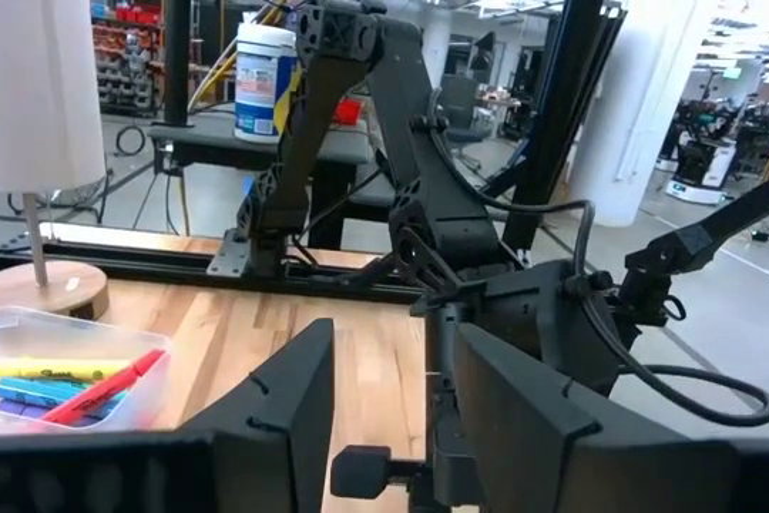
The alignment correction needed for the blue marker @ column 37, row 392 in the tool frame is 28.8cm to the left and 18.7cm down.
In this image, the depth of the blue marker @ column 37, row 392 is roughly 39.6cm.
